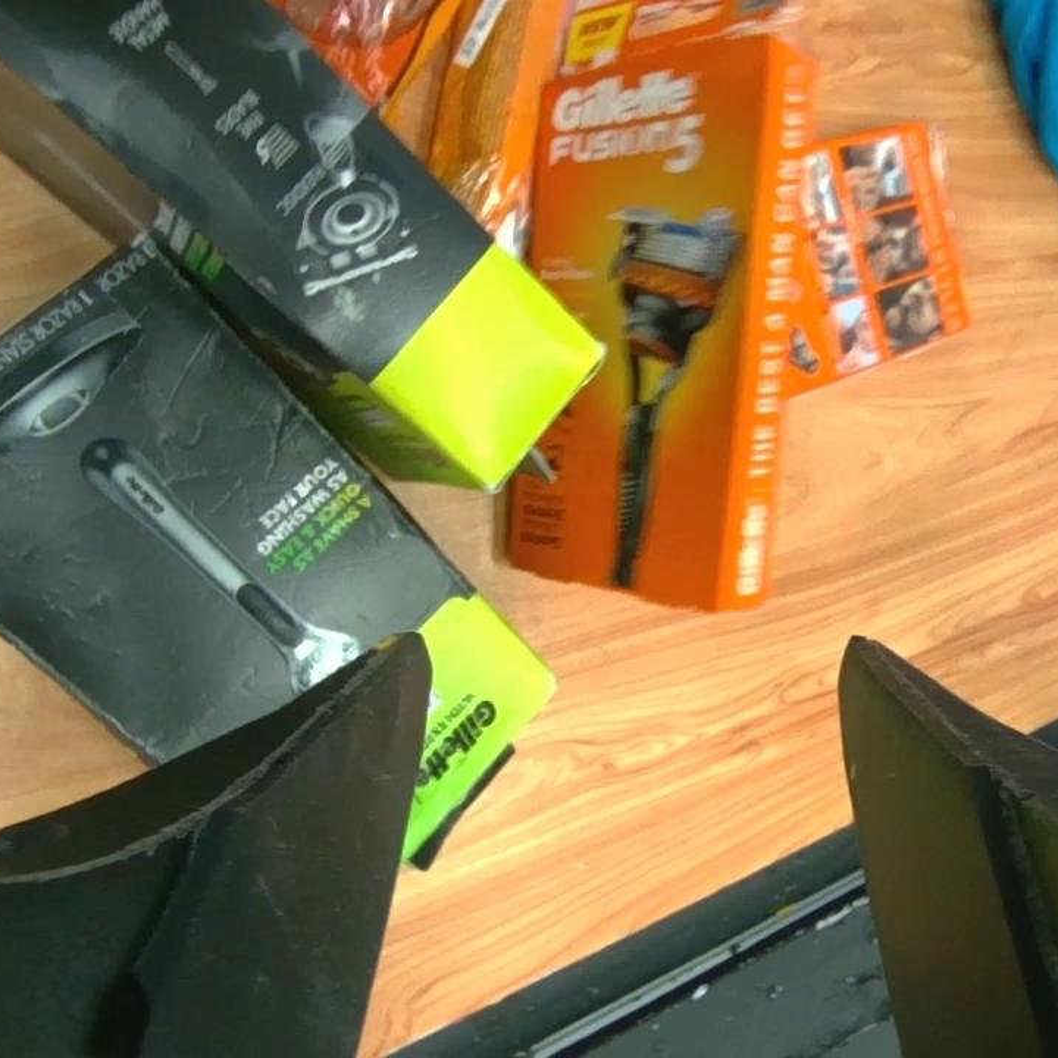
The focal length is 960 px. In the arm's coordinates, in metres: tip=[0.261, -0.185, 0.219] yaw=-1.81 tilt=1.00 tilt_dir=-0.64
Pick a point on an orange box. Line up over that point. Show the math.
Orange box: at (657, 332)
Spot straight below the gripper: (363, 604)
Gap right in the image ≈ 0.088 m
Gap up in the image ≈ 0.087 m
Image right, in the arm's axes = (cos(yaw), sin(yaw)) = (cos(-1.81), sin(-1.81)) = (-0.237, -0.972)
Image up, in the arm's axes = (-sin(yaw), cos(yaw)) = (0.972, -0.237)
Move = gap right · image right + gap up · image up = 0.088 · (-0.237, -0.972) + 0.087 · (0.972, -0.237) = (0.064, -0.106) m
Goal = tip + move = (0.261, -0.185) + (0.064, -0.106) = (0.325, -0.291) m
Length of the move = √(0.064² + (-0.106)²) = 0.124 m
Lined up before moving (within 0.02 m)? 0.124 ≥ 0.02, so no
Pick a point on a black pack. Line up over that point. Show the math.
Black pack: at (125, 517)
Spot straight below the gripper: (363, 604)
Gap right in the image ≈ -0.064 m
Gap up in the image ≈ 0.025 m
Image right, in the arm's axes = (cos(yaw), sin(yaw)) = (cos(-1.81), sin(-1.81)) = (-0.237, -0.972)
Image up, in the arm's axes = (-sin(yaw), cos(yaw)) = (0.972, -0.237)
Move = gap right · image right + gap up · image up = -0.064 · (-0.237, -0.972) + 0.025 · (0.972, -0.237) = (0.039, 0.056) m
Goal = tip + move = (0.261, -0.185) + (0.039, 0.056) = (0.300, -0.129) m
Length of the move = √(0.039² + 0.056²) = 0.068 m
Lined up before moving (within 0.02 m)? 0.068 ≥ 0.02, so no
